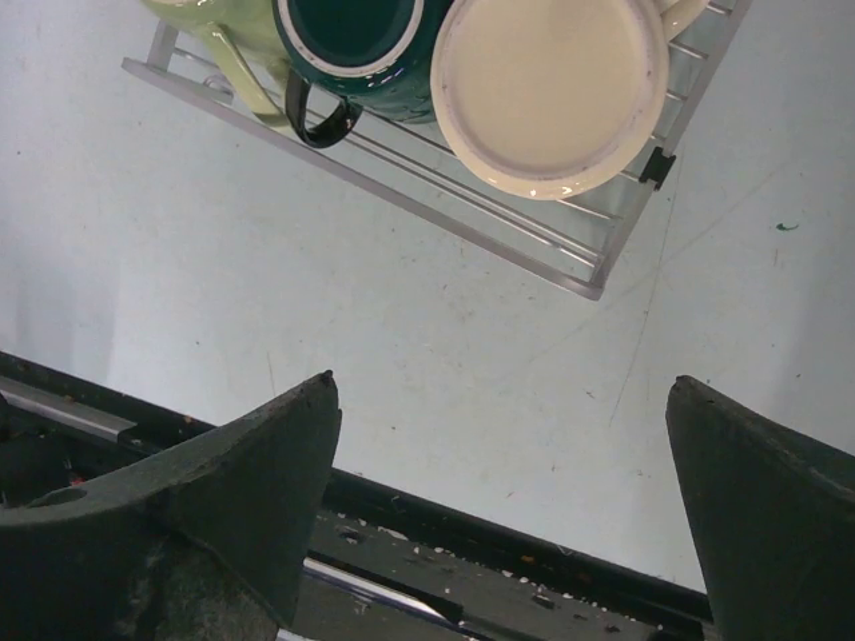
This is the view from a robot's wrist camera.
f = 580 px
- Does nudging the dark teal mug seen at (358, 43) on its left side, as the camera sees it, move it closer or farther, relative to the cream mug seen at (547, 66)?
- Closer.
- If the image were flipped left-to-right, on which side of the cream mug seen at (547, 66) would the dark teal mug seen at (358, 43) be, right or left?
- Right.
